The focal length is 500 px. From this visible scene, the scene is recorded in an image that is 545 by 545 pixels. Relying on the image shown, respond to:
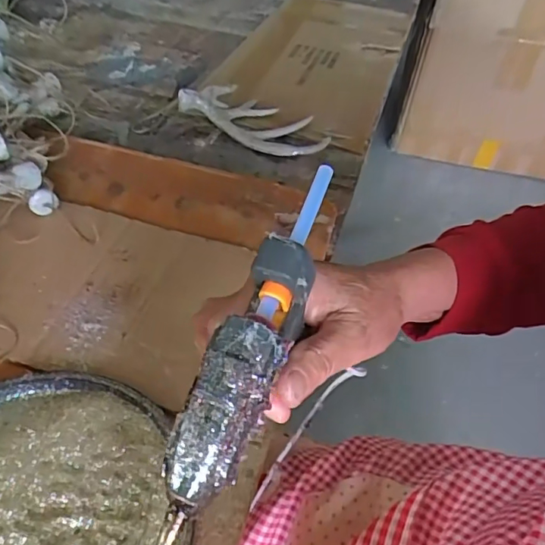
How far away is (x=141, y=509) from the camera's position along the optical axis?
360 millimetres

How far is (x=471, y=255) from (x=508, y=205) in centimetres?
177.2

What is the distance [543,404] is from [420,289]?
3.314 feet

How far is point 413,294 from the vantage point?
0.292 meters

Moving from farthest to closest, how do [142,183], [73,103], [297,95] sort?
[297,95] > [73,103] > [142,183]

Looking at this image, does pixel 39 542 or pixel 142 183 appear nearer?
pixel 39 542

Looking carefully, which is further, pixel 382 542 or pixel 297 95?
pixel 297 95

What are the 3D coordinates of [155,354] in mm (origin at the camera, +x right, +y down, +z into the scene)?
(-107, 74, 453)

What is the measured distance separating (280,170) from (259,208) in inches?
4.55

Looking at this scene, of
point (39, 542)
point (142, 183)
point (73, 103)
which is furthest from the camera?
point (73, 103)

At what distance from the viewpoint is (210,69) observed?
920mm

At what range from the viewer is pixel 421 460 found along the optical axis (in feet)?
1.575

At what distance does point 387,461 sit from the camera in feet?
1.573

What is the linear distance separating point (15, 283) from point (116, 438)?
207mm

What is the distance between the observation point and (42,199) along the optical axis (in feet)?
1.817

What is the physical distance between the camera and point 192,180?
2.126ft

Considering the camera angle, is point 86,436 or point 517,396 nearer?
point 86,436

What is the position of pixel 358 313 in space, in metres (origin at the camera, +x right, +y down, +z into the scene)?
(0.043, 0.020, 0.252)

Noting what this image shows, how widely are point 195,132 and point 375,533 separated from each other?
58.7cm

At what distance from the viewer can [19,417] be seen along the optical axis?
40.1 cm

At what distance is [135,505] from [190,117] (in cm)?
58.4

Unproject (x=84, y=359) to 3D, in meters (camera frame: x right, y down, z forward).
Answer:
(-0.168, 0.078, 0.442)

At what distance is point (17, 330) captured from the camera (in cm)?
45.9
